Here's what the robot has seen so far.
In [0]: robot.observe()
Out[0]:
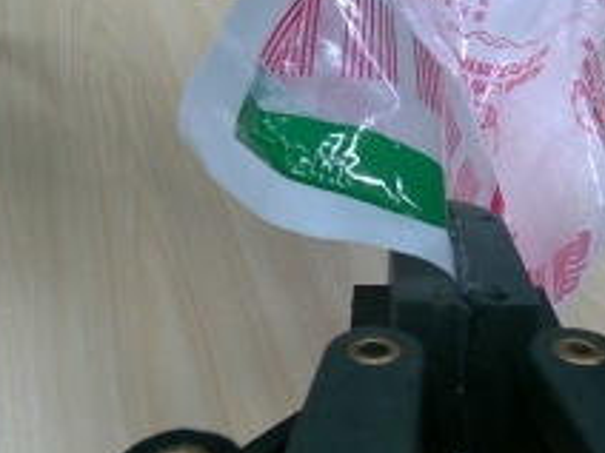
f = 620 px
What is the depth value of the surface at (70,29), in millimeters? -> about 391 mm
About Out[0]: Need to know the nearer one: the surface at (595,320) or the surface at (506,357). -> the surface at (506,357)
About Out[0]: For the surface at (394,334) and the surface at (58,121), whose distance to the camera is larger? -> the surface at (58,121)
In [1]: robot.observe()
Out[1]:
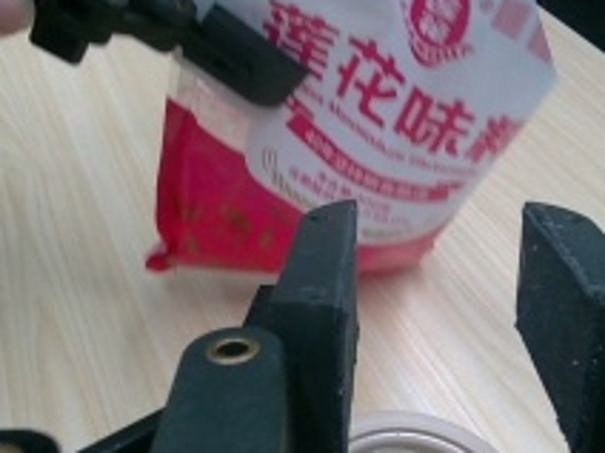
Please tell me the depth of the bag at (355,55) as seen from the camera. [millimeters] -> about 208 mm
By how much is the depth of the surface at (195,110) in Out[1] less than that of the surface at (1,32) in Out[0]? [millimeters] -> 150 mm
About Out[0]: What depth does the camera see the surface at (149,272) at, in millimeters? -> about 284 mm
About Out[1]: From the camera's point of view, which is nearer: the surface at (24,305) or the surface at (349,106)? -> the surface at (349,106)
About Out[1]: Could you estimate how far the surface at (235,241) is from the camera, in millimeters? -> about 273 mm
